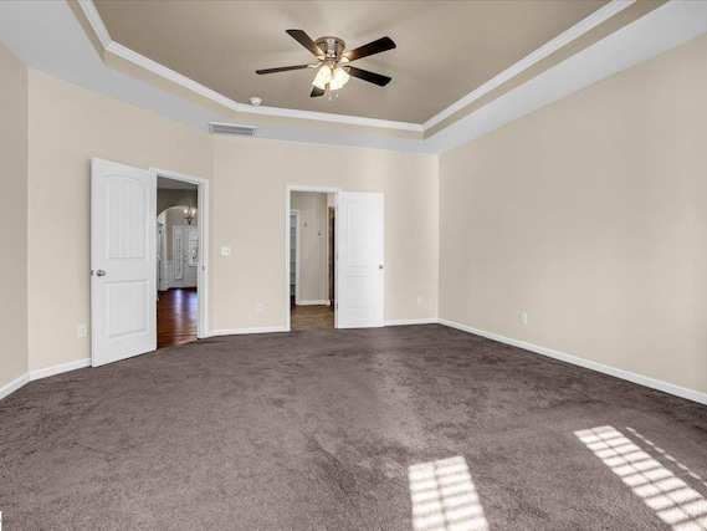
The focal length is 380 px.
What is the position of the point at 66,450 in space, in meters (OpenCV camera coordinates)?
(-1.62, 1.04, 2.07)

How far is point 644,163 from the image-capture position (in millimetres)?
3354

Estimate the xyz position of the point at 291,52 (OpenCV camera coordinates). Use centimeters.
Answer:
(-60, -204, 361)

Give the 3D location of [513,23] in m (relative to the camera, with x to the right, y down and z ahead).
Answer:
(1.31, -1.99, 3.17)

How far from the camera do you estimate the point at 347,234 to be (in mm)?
5798

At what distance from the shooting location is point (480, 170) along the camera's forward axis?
5349 mm

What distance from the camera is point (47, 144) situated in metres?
3.35

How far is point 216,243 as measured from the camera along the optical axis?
5112 millimetres

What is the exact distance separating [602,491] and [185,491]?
1.95 m

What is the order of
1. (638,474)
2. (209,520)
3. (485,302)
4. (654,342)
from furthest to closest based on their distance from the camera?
(485,302)
(654,342)
(638,474)
(209,520)

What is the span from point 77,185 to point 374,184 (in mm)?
3862

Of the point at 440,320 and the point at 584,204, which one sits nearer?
the point at 584,204

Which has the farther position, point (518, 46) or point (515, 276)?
point (515, 276)

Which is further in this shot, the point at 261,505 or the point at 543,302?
the point at 543,302

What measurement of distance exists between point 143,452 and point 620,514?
2.36 meters

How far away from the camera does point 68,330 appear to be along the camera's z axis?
11.6ft

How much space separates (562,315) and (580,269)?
54cm

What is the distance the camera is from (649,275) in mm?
3334

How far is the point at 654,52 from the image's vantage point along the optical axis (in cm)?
323

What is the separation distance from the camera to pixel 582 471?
1981 millimetres

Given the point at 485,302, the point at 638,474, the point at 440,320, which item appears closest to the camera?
the point at 638,474

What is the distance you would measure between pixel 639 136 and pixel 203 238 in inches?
190

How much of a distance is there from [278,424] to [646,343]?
314cm
